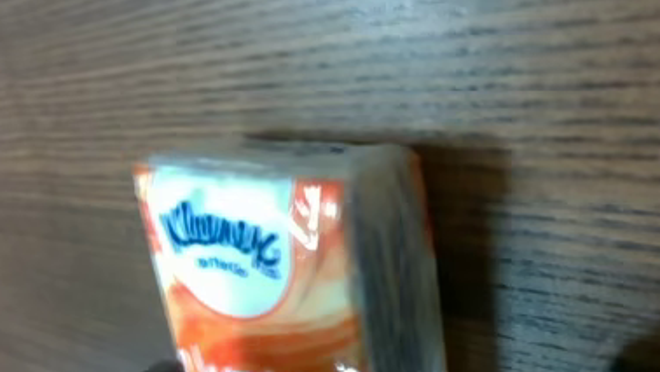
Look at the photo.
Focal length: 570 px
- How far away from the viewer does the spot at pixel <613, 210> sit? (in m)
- Roughly 0.082 m
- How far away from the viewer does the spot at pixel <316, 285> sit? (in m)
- Roughly 0.085 m
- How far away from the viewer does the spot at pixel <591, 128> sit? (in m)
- Roughly 0.080 m
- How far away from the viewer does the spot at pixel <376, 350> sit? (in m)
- Roughly 0.086 m
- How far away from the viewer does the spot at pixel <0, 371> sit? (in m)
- Roughly 0.304 m
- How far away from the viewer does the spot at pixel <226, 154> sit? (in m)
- Roughly 0.106 m
